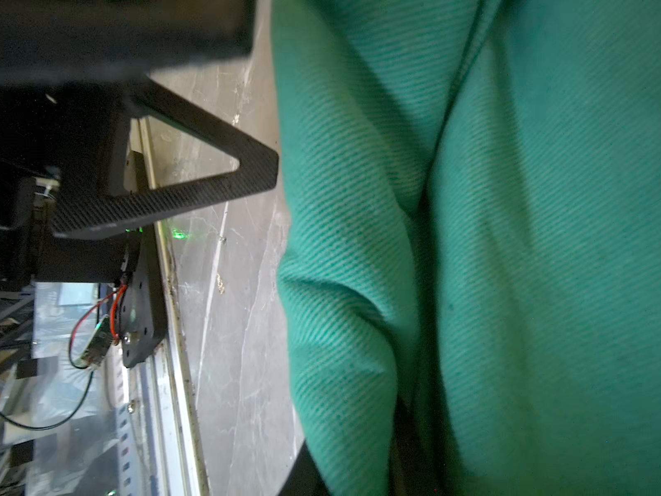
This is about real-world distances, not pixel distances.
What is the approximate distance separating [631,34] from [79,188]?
0.167m

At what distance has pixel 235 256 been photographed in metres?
0.185

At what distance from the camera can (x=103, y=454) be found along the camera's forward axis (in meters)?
0.296

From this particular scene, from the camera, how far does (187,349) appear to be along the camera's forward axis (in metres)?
0.215

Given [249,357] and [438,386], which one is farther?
[249,357]

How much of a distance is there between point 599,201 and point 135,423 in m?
0.341

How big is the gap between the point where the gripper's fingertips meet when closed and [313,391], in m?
0.031

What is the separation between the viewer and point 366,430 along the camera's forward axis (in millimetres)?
67

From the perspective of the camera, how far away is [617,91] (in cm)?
6.0

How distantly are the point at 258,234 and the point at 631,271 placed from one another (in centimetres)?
15.9

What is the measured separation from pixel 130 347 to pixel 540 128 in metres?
0.316

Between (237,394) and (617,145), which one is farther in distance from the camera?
(237,394)

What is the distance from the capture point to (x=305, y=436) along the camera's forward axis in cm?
7.0

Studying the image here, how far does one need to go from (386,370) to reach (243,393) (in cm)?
12.2

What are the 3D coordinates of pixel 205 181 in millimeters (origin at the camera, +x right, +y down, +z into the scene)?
(-49, -25, 115)

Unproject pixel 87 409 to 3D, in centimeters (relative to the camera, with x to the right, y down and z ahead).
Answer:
(-27.6, 17.2, 34.0)

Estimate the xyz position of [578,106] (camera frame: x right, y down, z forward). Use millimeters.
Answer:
(61, -33, 64)

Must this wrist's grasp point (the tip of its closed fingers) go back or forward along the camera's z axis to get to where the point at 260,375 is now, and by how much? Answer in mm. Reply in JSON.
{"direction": "forward", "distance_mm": 63}

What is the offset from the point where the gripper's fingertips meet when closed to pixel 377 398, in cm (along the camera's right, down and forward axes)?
(0.4, -1.5, -2.4)

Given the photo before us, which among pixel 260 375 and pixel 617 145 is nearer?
pixel 617 145

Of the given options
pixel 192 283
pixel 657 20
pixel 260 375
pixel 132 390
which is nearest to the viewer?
pixel 657 20

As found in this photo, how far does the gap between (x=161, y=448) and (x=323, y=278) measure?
0.772 ft

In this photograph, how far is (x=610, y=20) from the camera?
6.0 cm

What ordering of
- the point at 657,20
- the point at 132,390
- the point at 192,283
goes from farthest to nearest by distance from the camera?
1. the point at 132,390
2. the point at 192,283
3. the point at 657,20

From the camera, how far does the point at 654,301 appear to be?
0.056 metres

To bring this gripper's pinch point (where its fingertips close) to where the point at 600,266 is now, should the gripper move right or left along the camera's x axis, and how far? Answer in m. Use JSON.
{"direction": "right", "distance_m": 0.057}

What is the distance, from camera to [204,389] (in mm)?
194
